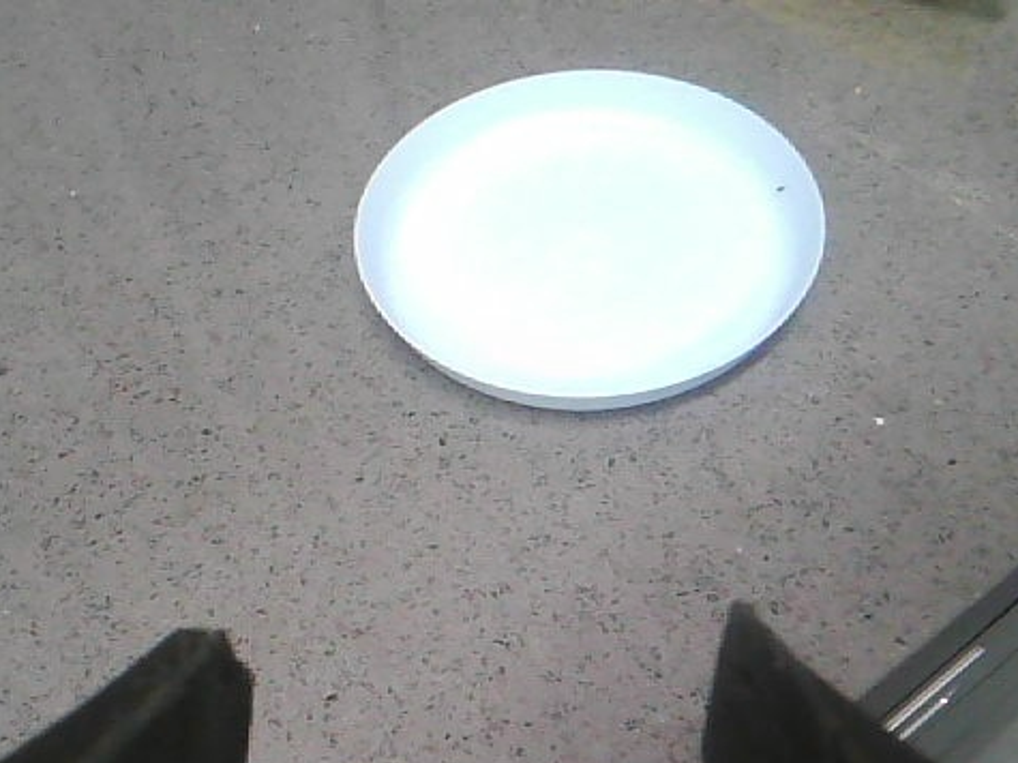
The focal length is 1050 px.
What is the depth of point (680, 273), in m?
0.415
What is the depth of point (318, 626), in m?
0.345
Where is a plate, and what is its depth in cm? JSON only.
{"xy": [584, 241], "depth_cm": 43.0}
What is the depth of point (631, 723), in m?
0.318
